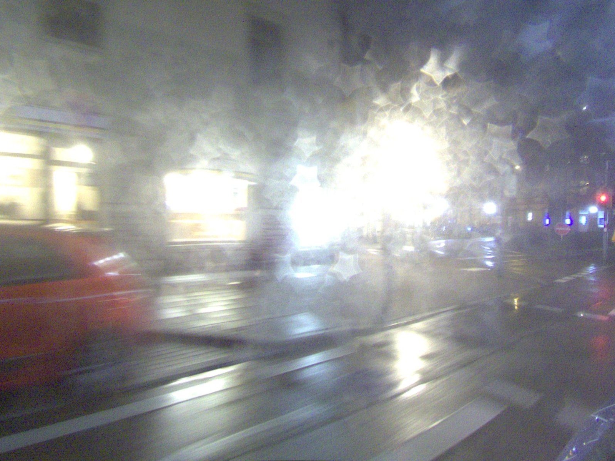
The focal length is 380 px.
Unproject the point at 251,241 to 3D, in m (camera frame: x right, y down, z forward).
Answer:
(-1.64, 0.32, 11.12)

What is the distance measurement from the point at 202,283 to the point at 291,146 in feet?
18.0

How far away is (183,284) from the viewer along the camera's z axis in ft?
25.9

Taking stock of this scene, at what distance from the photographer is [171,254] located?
9756mm

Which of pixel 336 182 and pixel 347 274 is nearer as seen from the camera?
pixel 347 274

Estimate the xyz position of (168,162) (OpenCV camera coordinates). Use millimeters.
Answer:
(-3579, -1698, 9738)

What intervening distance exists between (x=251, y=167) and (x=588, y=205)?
58860 millimetres

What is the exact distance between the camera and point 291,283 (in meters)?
8.44

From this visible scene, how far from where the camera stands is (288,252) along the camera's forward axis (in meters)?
11.9

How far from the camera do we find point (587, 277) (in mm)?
10575

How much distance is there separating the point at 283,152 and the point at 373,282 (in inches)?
199

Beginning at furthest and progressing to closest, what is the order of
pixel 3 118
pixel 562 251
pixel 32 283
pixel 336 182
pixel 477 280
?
pixel 562 251
pixel 336 182
pixel 477 280
pixel 3 118
pixel 32 283

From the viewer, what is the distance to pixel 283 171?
1170cm

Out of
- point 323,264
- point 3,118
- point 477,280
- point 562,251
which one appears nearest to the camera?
point 3,118

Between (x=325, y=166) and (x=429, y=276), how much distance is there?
4.84 m

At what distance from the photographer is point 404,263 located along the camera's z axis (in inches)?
507

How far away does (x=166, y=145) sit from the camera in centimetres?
967

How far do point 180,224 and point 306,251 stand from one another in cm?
429

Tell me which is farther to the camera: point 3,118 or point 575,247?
point 575,247

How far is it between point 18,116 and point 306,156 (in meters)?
7.47

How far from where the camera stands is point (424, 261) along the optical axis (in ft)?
45.9

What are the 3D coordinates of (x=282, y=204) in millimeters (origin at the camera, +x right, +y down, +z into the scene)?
(-776, -756, 11709)

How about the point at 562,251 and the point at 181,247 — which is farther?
the point at 562,251
